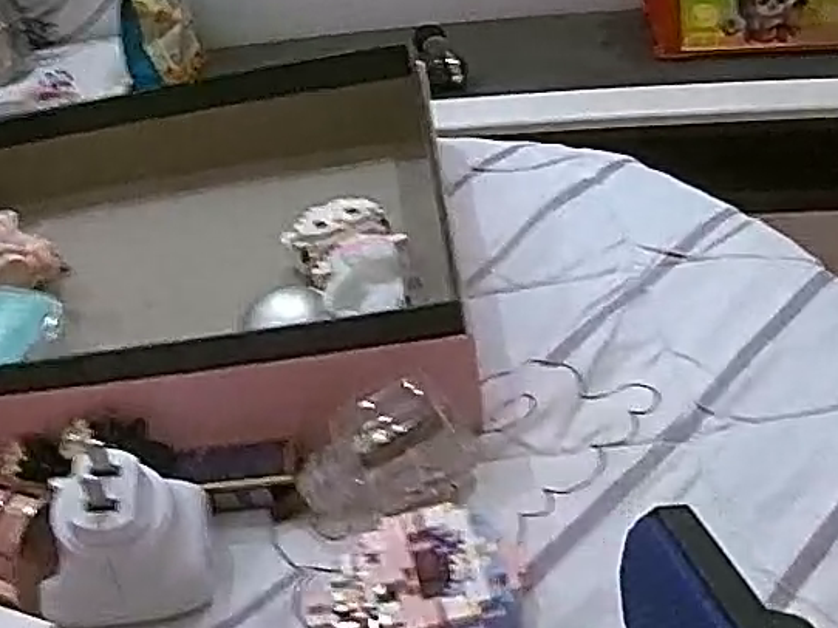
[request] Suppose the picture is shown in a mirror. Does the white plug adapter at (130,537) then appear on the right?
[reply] Yes
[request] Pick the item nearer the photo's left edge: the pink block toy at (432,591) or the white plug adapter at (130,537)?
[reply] The white plug adapter
